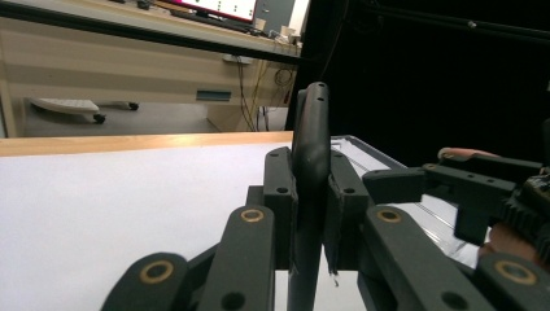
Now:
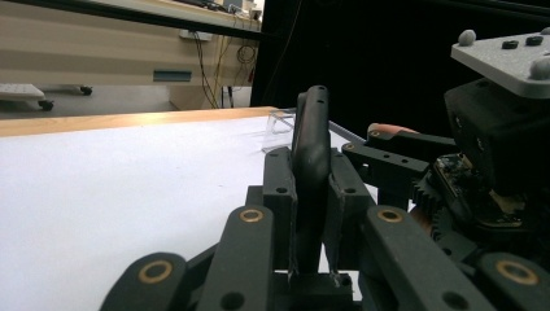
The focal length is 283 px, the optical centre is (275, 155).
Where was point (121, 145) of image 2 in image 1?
[183, 164]
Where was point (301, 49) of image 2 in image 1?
[338, 74]
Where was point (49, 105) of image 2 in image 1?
[102, 119]
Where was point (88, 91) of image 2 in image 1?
[135, 107]
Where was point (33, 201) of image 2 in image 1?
[117, 211]
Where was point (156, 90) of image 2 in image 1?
[195, 108]
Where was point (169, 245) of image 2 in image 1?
hidden
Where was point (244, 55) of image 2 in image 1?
[281, 77]
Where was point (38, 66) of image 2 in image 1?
[98, 85]
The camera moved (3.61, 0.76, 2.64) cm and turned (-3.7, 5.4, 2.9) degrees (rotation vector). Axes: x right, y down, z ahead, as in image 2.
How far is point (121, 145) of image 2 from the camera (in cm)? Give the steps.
In image 1: (183, 164)
Lens distortion: small
With the camera's turn undone = (183, 164) rotated by (3.7, -5.4, -2.9) degrees = (153, 151)
Disparity in x = 153 - 121 = 32 px
Pixels from centre = 153 - 275 = -122 px
Depth = (focal length * move right - pixels from centre * move ahead) / disparity = (283 * 3.61 - (-122) * 2.64) / 32 = (1021.63 - (-322.08)) / 32 = 1343.71 / 32 = 42.0 cm
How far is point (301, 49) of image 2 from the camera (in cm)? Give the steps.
In image 1: (338, 74)
Lens distortion: small
With the camera's turn undone = (338, 74) rotated by (3.7, -5.4, -2.9) degrees = (307, 53)
Disparity in x = 307 - 301 = 6 px, too small to triangulate
Depth by eye: about 150.3 cm
